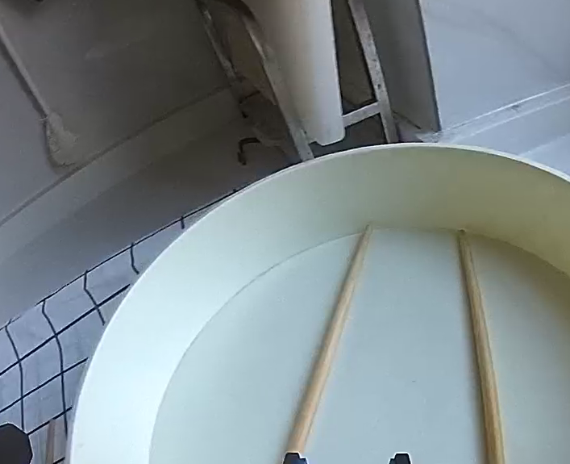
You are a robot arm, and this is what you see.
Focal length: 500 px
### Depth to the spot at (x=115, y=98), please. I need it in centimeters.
51.4 cm

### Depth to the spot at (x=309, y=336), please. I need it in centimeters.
27.2 cm

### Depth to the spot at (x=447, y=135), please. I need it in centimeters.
34.9 cm

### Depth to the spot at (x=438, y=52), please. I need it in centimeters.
31.5 cm

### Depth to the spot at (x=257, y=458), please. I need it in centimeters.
22.7 cm

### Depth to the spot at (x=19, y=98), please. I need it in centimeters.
47.5 cm

